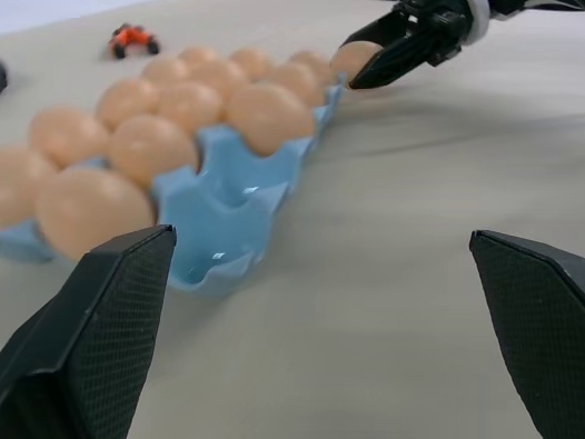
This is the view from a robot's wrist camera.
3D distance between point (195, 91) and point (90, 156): 70 mm
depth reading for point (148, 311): 85 mm
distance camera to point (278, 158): 222 mm
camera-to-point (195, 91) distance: 237 mm
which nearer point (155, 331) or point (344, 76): Point (155, 331)
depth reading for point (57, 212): 165 mm
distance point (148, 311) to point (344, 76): 274 mm
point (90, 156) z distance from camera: 194 mm
